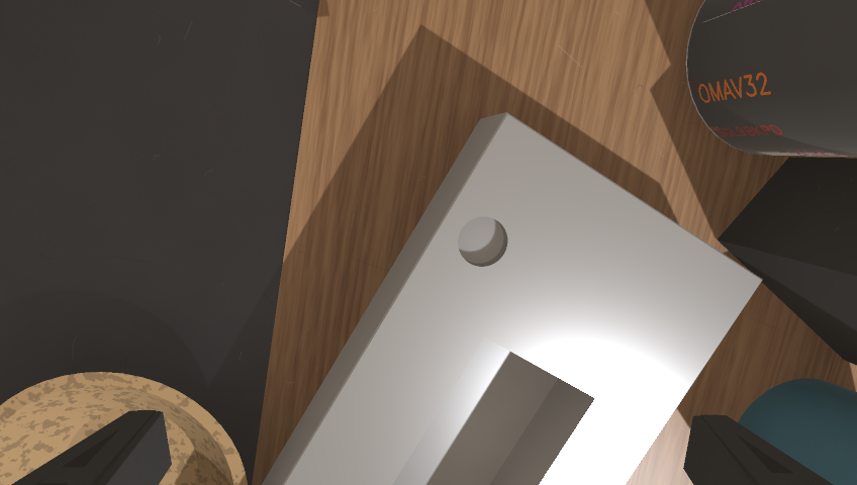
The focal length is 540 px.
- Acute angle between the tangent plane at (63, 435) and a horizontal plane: 45 degrees
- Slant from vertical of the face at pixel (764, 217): 0 degrees
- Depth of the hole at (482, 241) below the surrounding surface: 0.5 cm
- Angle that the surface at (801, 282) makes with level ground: 90 degrees
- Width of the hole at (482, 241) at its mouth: 1.6 cm
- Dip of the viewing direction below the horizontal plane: 78 degrees
